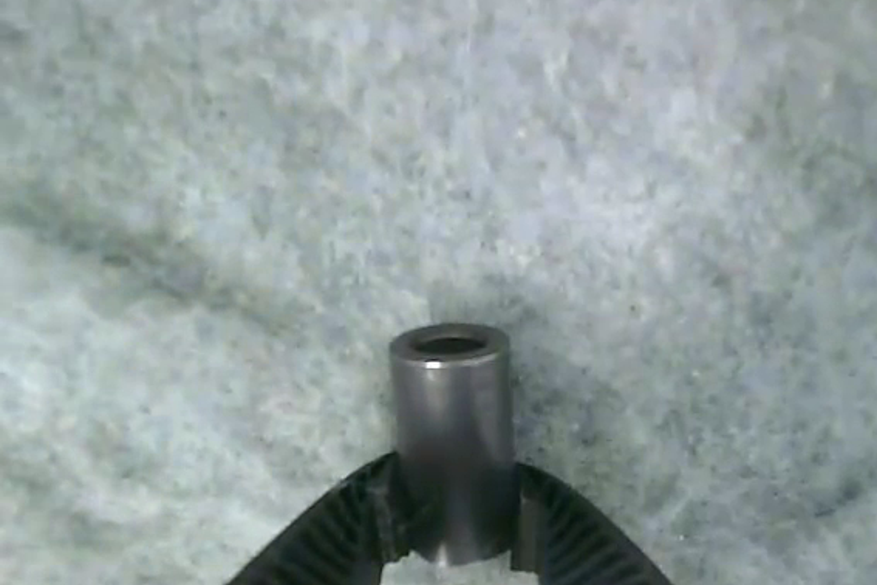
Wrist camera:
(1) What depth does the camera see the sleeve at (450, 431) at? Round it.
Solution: ~0.10 m
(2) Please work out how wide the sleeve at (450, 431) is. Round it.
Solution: ~0.02 m
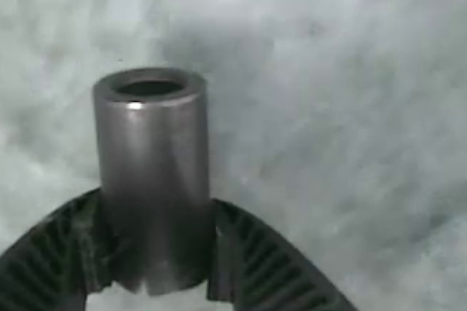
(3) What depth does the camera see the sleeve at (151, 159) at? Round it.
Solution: ~0.10 m
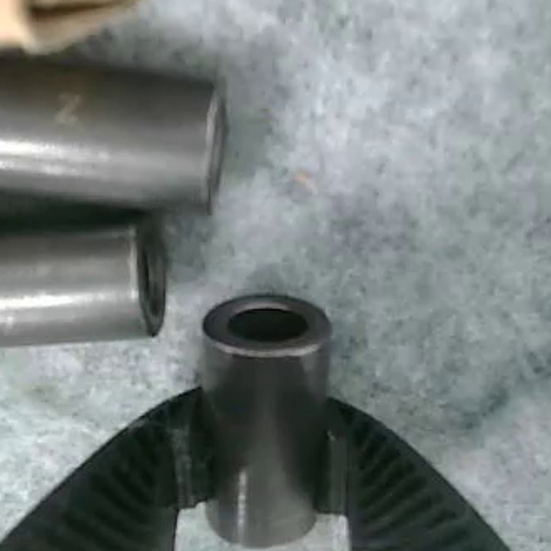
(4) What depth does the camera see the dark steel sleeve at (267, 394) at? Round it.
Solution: ~0.10 m
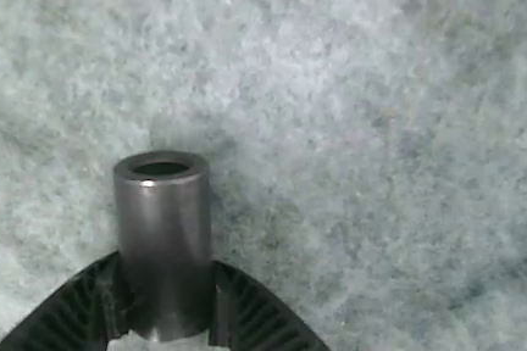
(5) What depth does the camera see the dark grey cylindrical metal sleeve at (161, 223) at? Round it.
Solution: ~0.10 m
